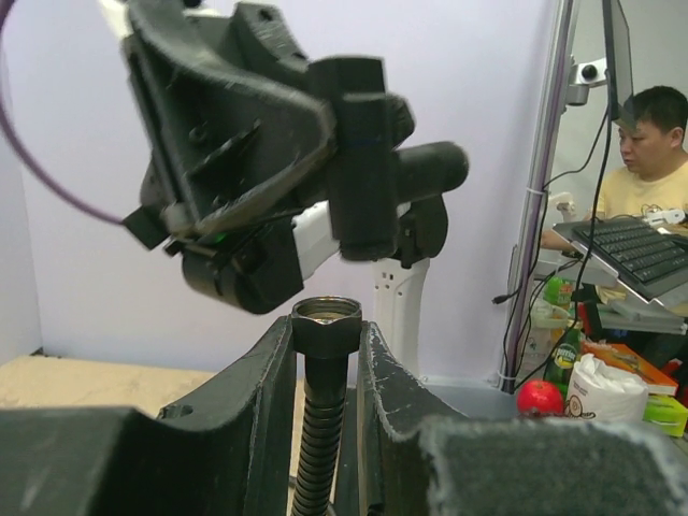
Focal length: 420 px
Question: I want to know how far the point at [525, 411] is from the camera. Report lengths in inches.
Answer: 27.8 inches

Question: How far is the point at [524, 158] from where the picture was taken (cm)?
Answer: 79.4 centimetres

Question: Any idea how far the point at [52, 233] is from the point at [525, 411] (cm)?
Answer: 100.6 centimetres

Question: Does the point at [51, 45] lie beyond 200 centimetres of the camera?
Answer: No

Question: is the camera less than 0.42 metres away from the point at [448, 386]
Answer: No

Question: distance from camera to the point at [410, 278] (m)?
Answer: 0.501 metres

